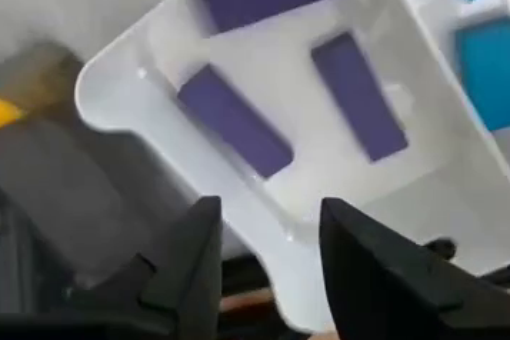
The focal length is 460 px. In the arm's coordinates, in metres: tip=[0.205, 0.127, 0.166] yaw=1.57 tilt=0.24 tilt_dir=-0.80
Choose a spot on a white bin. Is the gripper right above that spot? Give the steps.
White bin: at (447, 150)
Where the gripper would land: (305, 18)
Gap right in the picture: about 0.092 m
Gap up in the picture: about -0.078 m
Picture right, in the arm's axes = (cos(yaw), sin(yaw)) = (cos(1.57), sin(1.57)) = (0.001, 1.000)
Picture up, in the arm's axes = (-sin(yaw), cos(yaw)) = (-1.000, 0.001)
Move = gap right * picture right + gap up * picture up = 0.092 * (0.001, 1.000) + (-0.078) * (-1.000, 0.001) = (0.078, 0.092) m
Goal = tip + move = (0.205, 0.127) + (0.078, 0.092) = (0.283, 0.219) m
Distance to move = sqrt(0.078^2 + 0.092^2) = 0.121 m
Lined up (within 0.02 m)? 0.121 >= 0.02, so no
